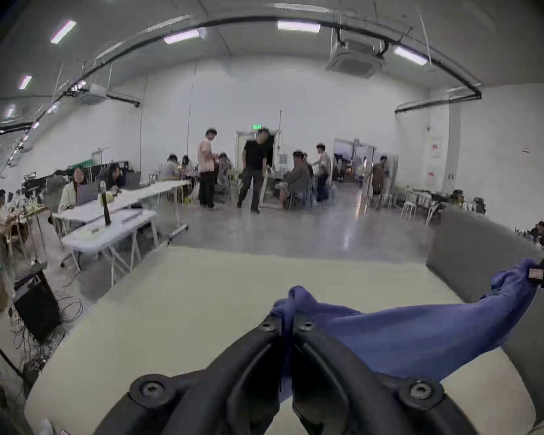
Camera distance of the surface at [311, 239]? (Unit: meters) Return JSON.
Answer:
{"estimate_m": 2.80}
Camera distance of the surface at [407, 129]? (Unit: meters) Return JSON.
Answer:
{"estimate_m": 5.79}
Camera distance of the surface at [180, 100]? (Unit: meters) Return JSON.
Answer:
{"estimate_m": 5.95}
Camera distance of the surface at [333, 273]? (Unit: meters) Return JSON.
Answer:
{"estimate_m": 1.03}
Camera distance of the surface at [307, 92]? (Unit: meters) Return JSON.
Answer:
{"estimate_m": 5.78}
